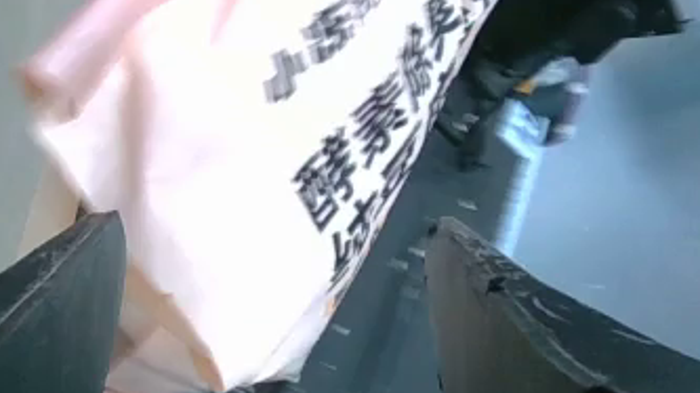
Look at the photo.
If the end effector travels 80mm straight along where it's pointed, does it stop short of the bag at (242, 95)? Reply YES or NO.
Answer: NO
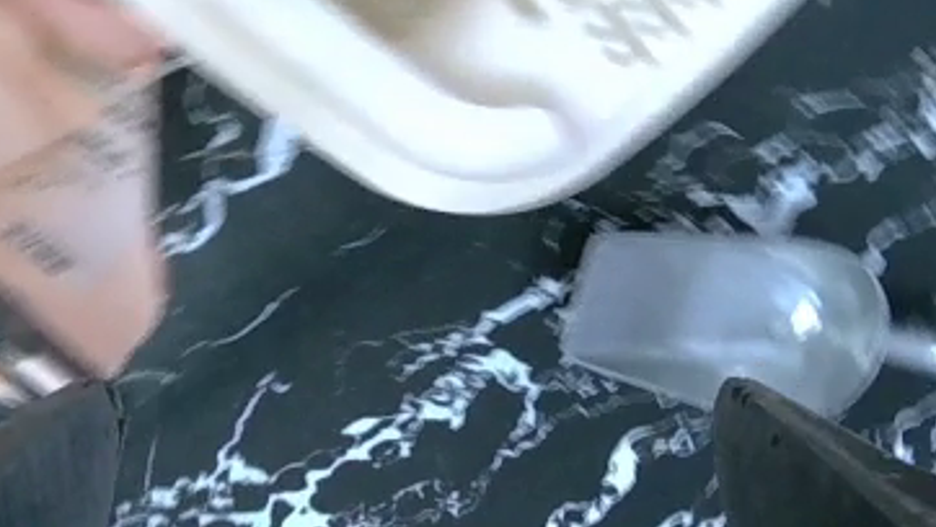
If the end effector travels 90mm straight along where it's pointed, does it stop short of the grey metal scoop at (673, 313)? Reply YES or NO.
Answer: YES
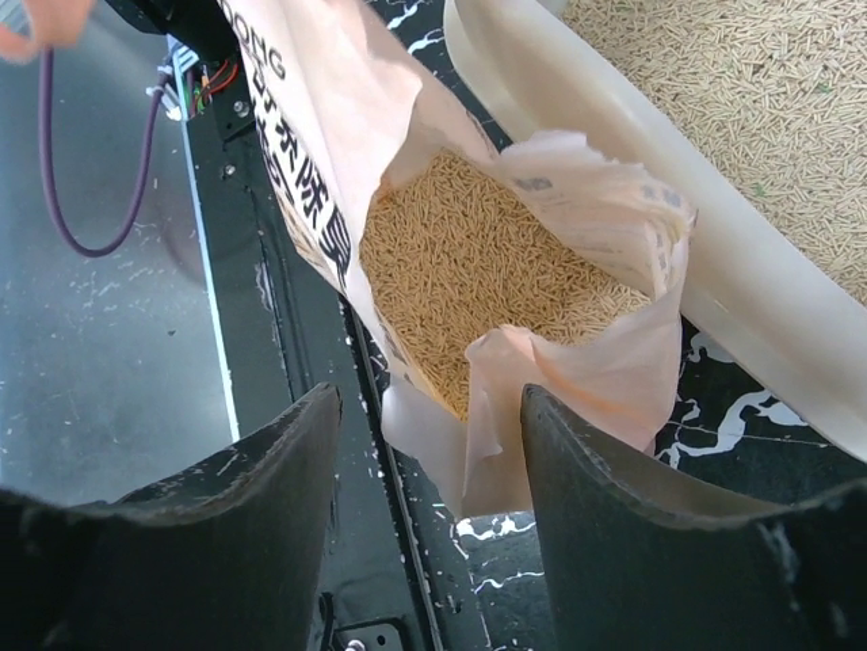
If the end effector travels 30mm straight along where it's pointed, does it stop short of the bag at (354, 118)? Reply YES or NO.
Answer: NO
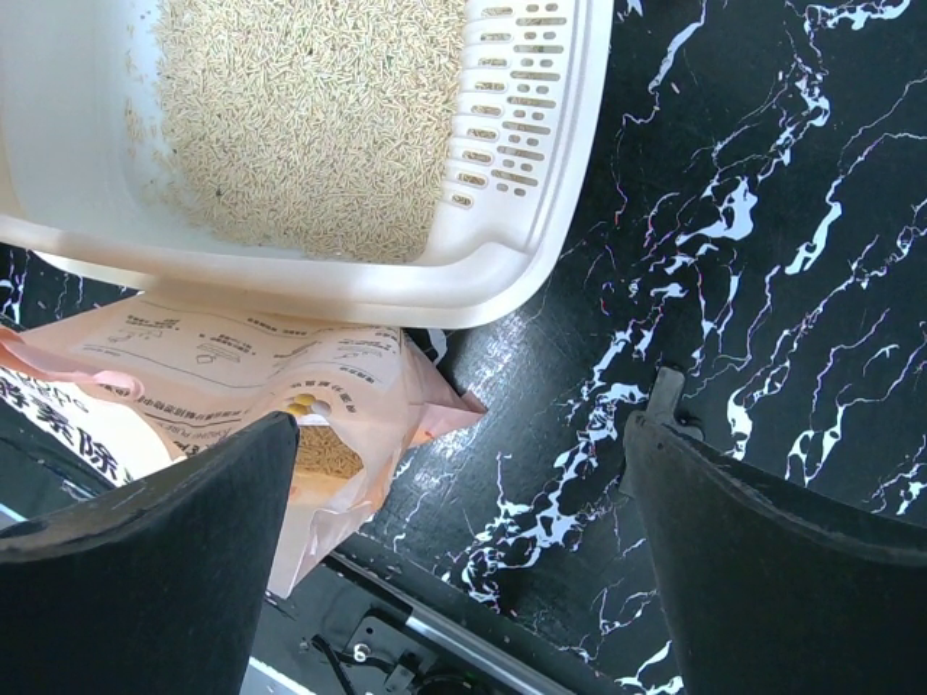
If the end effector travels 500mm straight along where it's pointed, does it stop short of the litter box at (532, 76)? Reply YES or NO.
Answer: NO
